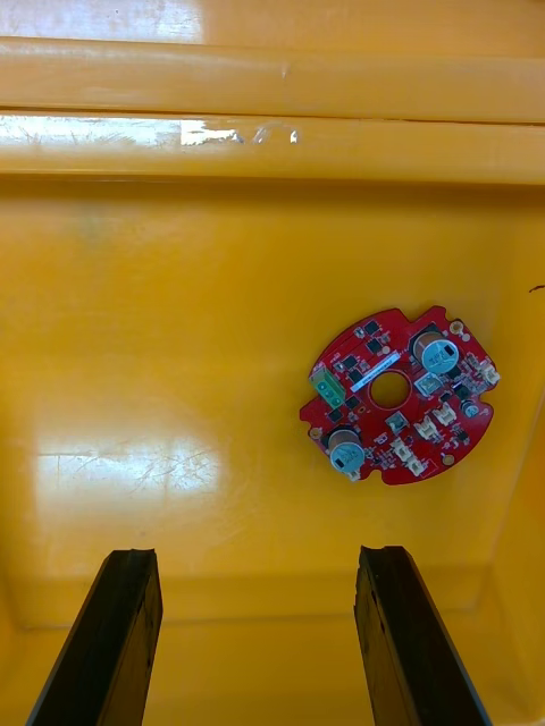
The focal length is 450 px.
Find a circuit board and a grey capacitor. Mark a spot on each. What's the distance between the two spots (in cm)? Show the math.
Circuit board: at (443, 410), depth ≈ 21.5 cm
Grey capacitor: at (436, 354), depth ≈ 19.2 cm
Gap across the image ≈ 3.0 cm
Depth gap = 21.5 - 19.2 = 2.3 cm
Distance = √(gap across the image² + depth gap²) = √(3.0² + 2.3²) = 3.8 cm
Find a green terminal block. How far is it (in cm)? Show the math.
Pixel: (326, 383)
Opposite edges: (315, 372), (342, 403)
Size in pixels = √((342 - 315)² + (403 - 372)²) = 41 px
Physical size ≈ 2.0 cm
Depth = focal length · physical size / size in pixels = 450 · 2.0 / 41 = 22.0 cm
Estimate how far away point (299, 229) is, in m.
0.191
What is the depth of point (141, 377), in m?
0.214
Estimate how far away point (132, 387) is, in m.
0.216
